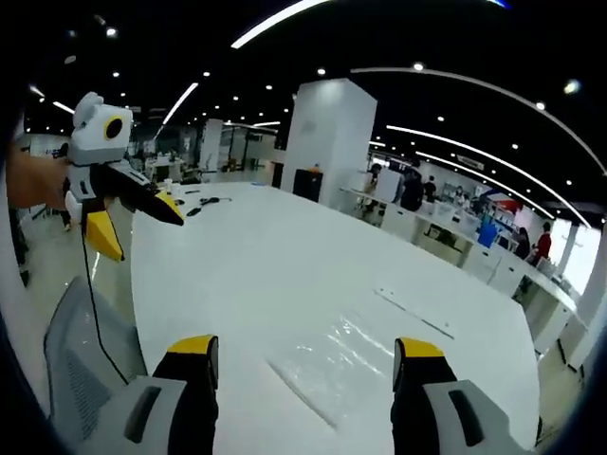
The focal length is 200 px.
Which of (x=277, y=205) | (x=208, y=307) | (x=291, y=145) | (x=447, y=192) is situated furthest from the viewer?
(x=447, y=192)

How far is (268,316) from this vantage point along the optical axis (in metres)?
0.40

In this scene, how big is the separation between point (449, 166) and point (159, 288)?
23.126ft

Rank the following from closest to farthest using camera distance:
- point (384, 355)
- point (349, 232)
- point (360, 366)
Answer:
point (360, 366) → point (384, 355) → point (349, 232)

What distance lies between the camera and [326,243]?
806mm

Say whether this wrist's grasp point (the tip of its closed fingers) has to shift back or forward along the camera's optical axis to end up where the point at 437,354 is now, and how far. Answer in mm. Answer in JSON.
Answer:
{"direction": "back", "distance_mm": 50}

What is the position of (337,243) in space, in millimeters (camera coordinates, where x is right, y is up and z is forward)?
(135, 6, 824)

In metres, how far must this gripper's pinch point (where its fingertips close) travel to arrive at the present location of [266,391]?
0.22

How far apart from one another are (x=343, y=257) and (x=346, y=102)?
9.651 feet

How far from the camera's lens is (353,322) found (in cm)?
42.1

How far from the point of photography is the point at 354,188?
2.79 metres

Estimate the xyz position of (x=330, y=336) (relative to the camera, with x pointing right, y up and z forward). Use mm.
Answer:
(53, -186, 376)

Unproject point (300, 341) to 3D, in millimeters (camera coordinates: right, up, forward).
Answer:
(-8, -186, 351)

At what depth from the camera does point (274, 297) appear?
0.46 m

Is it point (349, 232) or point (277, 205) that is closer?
point (349, 232)

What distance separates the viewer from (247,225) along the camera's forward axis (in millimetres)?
836

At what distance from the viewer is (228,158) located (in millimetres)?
5885

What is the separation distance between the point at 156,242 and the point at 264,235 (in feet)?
1.37

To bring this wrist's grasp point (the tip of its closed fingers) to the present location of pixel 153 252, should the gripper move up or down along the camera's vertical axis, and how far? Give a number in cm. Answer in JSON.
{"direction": "up", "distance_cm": 3.0}

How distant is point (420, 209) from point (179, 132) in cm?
687.6

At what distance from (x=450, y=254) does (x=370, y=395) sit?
4.59 meters

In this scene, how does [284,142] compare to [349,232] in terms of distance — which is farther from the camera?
[284,142]

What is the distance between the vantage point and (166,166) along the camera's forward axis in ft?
13.14

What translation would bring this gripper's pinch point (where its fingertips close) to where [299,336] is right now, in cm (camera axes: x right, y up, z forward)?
(-2.2, -12.4, 23.7)

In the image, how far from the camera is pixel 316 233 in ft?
2.89

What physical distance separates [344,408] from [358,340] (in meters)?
0.16

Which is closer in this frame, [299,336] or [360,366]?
[360,366]
